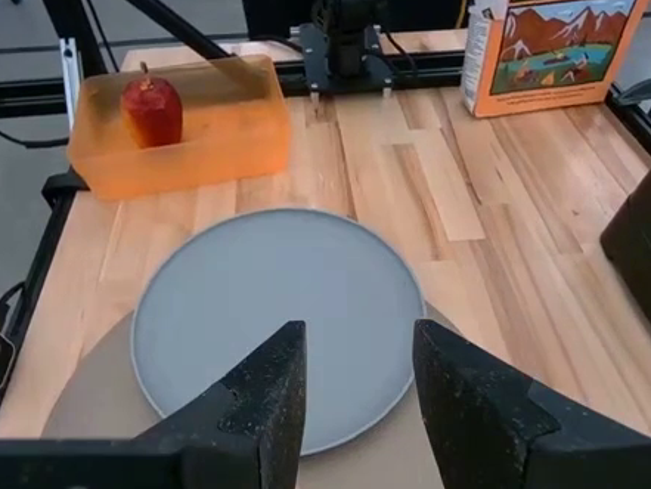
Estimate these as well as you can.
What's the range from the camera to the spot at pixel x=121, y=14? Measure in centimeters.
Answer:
The spot at pixel x=121, y=14 sits about 267 centimeters away.
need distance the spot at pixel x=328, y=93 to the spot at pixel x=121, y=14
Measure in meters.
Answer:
Best guess: 2.51 meters.
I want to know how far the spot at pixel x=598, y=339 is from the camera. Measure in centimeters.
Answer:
Close to 44 centimeters.
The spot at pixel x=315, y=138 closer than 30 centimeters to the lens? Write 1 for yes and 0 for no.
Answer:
0
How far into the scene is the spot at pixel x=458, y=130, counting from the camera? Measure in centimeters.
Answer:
I'd say 65 centimeters.
